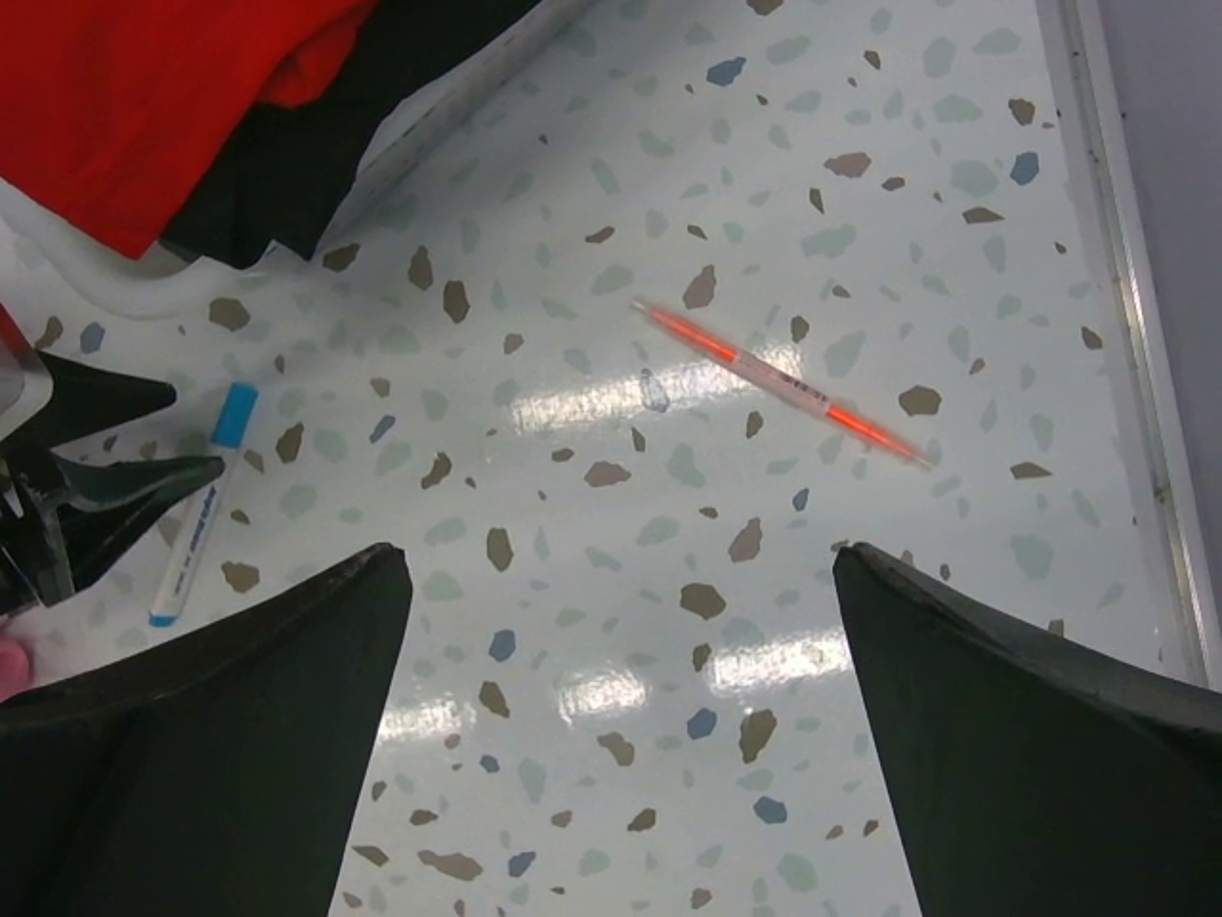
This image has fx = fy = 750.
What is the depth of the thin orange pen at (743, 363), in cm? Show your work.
Actual size ≈ 15.8 cm
Endpoints: (632, 302), (930, 467)
Apparent size = √((930 − 632)² + (467 − 302)²) = 341 px
Depth = focal length × actual size / apparent size = 750 × 15.8 / 341 = 34.8 cm
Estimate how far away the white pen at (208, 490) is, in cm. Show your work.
Actual size ≈ 12.3 cm
Endpoints: (161, 626), (246, 386)
Apparent size = √((246 − 161)² + (626 − 386)²) = 255 px
Depth = focal length × actual size / apparent size = 750 × 12.3 / 255 = 36.2 cm
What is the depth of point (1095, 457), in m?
0.342
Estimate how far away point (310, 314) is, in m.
0.362
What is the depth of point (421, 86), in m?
0.238
